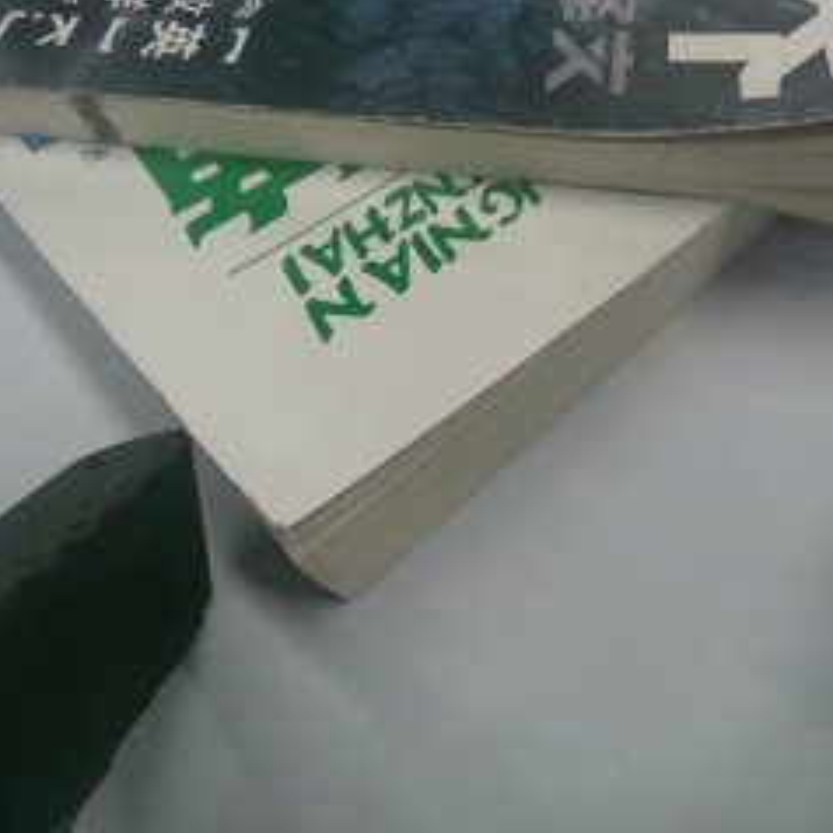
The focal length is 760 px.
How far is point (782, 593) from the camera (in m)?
0.10
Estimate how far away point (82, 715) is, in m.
0.06
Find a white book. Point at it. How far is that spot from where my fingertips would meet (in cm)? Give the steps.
Where the fingertips would meet: pixel (569, 456), depth ≈ 11.2 cm
White book: pixel (369, 316), depth ≈ 9.0 cm
Forward = object depth - fingertip depth = 9.0 - 11.2 = -2.2 cm
Right of the fingertips ≈ -2.5 cm
Down from the fingertips ≈ -1.8 cm
Distance = √(forward² + right² + down²) = √((-2.2)² + (-2.5)² + (-1.8)²) = 3.8 cm
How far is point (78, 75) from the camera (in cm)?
10.0
